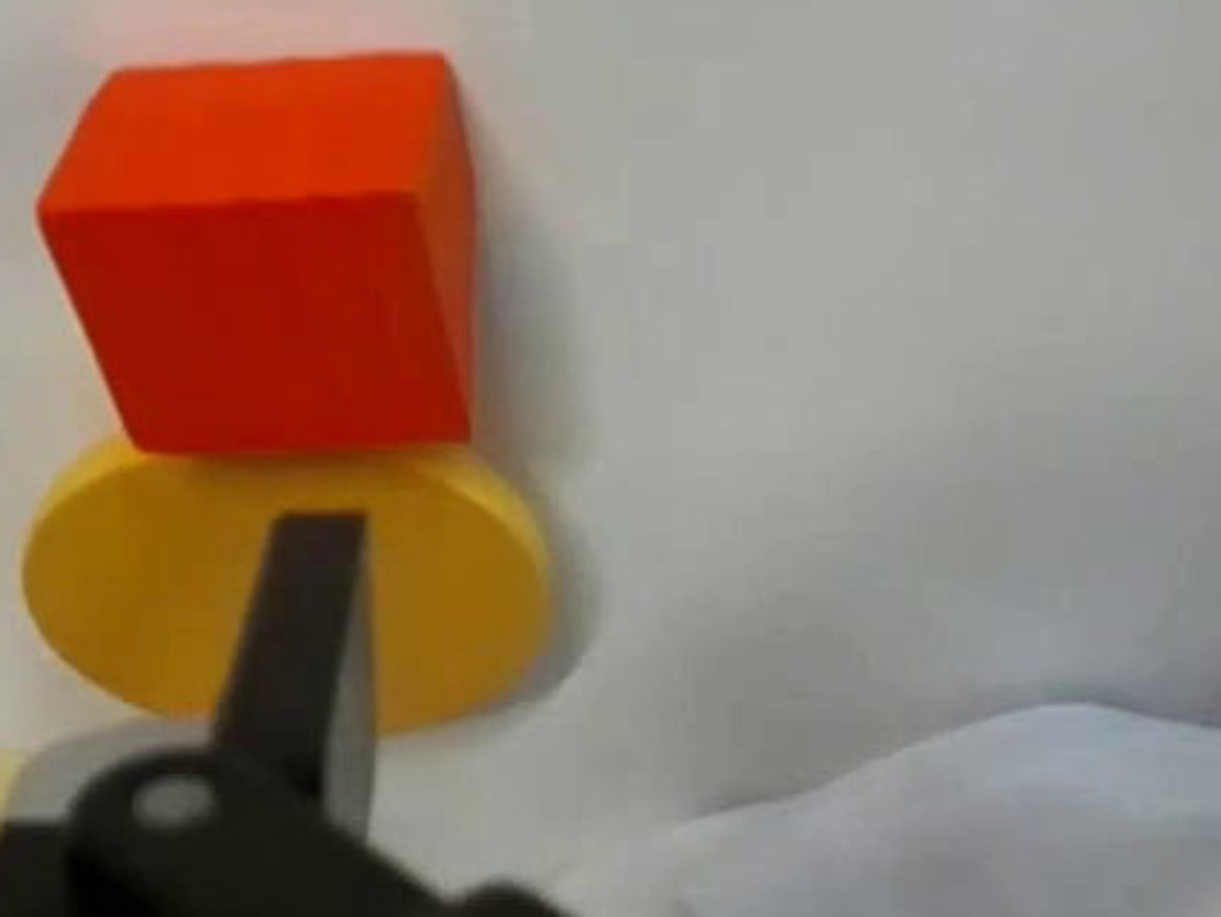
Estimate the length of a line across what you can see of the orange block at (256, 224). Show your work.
Physical size ≈ 4.3 cm
Endpoints: (247, 65), (271, 451)
Size in pixels = sqrt((271 - 247)^2 + (451 - 65)^2) = 387 px
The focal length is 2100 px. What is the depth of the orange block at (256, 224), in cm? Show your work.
Depth = focal length * physical size / size in pixels = 2100 * 4.3 / 387 = 23.3 cm
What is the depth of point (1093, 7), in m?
0.226
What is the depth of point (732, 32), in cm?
23.1
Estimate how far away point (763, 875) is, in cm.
31.5
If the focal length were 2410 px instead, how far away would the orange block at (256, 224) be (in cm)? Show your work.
Depth = focal length * physical size / size in pixels = 2410 * 4.3 / 387 = 26.8 cm
